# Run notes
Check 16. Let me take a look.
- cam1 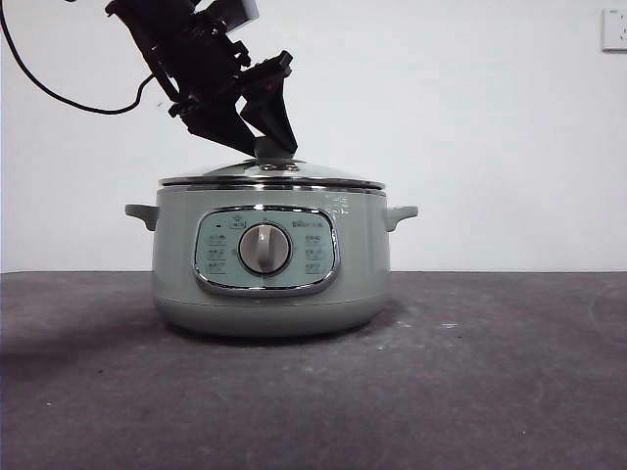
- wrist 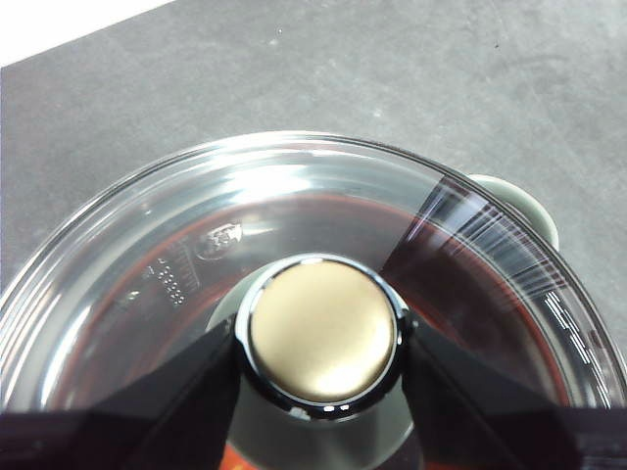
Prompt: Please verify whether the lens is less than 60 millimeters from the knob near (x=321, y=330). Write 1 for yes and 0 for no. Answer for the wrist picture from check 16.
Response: 0

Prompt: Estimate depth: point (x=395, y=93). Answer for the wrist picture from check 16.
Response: 465 millimeters

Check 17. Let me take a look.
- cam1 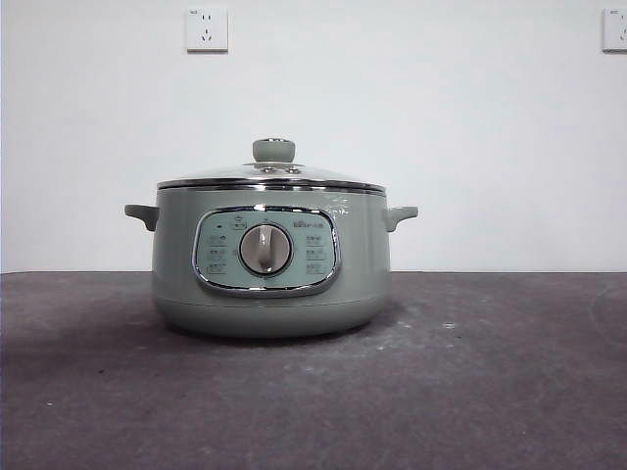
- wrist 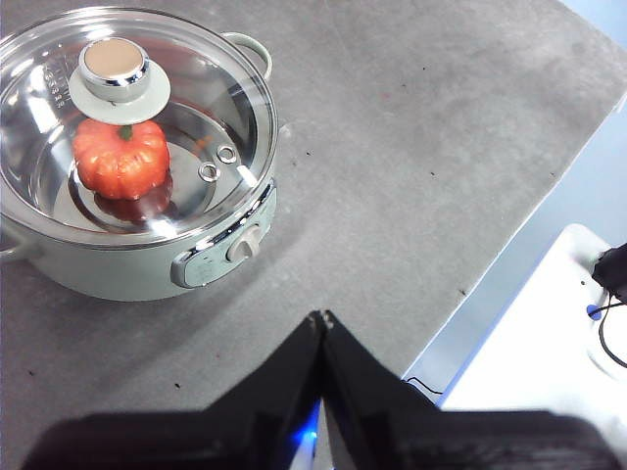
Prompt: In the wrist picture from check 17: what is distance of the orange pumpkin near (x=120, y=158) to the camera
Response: 383 millimeters

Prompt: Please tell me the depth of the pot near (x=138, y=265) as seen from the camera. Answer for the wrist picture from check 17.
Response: 348 millimeters

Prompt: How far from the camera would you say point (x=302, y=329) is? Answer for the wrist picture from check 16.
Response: 110 millimeters

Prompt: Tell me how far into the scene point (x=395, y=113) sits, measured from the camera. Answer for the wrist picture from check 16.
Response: 450 millimeters

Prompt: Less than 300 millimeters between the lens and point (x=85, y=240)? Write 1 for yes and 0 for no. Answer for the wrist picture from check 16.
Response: 1

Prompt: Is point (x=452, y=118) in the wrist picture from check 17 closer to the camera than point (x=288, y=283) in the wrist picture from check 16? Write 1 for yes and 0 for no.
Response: 0

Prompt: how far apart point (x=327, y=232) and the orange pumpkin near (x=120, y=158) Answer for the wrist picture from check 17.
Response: 227 millimeters

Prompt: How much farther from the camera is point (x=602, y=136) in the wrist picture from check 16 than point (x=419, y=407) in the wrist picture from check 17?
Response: 367 millimeters

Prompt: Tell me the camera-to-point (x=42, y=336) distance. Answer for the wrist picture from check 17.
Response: 409 millimeters

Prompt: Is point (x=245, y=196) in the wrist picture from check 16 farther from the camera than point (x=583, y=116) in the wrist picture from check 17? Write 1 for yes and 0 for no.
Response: 0

